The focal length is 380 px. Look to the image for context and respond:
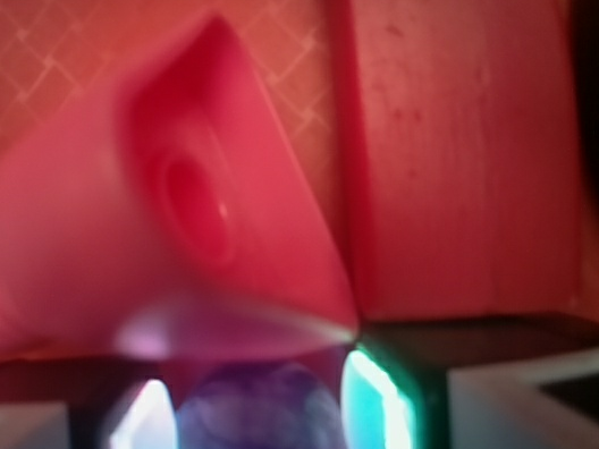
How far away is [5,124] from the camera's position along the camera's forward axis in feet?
0.186

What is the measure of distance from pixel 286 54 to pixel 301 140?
0.014m

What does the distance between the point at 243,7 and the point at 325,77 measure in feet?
0.056

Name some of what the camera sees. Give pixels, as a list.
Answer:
- pink plastic screw [155, 238]
- purple ball [258, 437]

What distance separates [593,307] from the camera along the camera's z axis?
0.065m

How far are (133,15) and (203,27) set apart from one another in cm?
1.2

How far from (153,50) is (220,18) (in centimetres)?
1.2

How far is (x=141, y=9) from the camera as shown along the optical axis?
0.058 m

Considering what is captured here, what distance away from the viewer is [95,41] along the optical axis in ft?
0.188

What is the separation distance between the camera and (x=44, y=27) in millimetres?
56

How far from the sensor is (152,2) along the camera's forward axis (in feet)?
0.189

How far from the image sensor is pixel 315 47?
60 mm

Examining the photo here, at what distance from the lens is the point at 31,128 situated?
57 millimetres

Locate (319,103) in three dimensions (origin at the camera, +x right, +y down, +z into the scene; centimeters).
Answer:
(0.3, -1.9, 6.0)

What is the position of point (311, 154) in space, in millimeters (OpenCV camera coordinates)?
(2, -11, 60)
